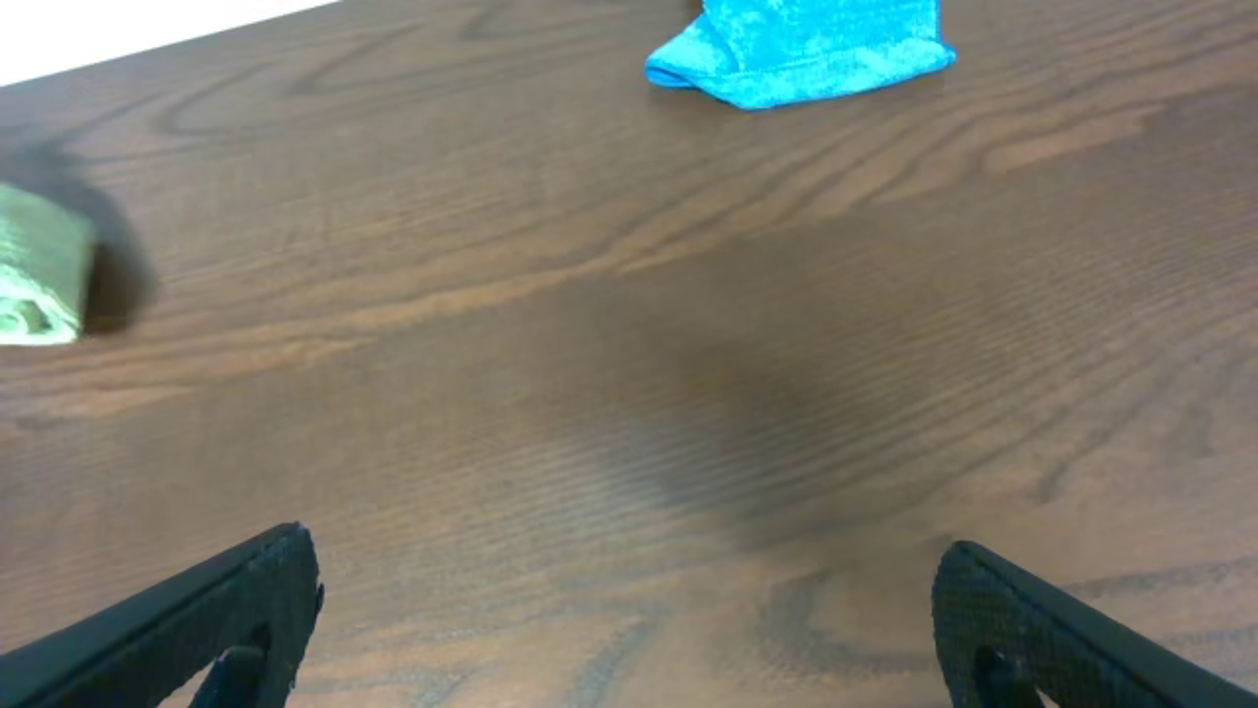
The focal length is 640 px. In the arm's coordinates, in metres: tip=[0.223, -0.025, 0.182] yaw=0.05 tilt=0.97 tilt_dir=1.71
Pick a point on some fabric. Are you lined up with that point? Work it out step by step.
Fabric: pixel (767, 52)
Where the gripper would land if it went straight down: (688, 674)
Offset right in the image ≈ 0.069 m
Offset up in the image ≈ 0.359 m
Image right, in the arm's axes = (cos(yaw), sin(yaw)) = (cos(0.05), sin(0.05)) = (0.999, 0.050)
Image up, in the arm's axes = (-sin(yaw), cos(yaw)) = (-0.050, 0.999)
Move = offset right × image right + offset up × image up = 0.069 × (0.999, 0.050) + 0.359 × (-0.050, 0.999) = (0.051, 0.362) m
Goal = tip + move = (0.223, -0.025) + (0.051, 0.362) = (0.274, 0.337) m
Length of the move = √(0.051² + 0.362²) = 0.366 m
Lined up (within 0.02 m)? 0.366 ≥ 0.02, so no
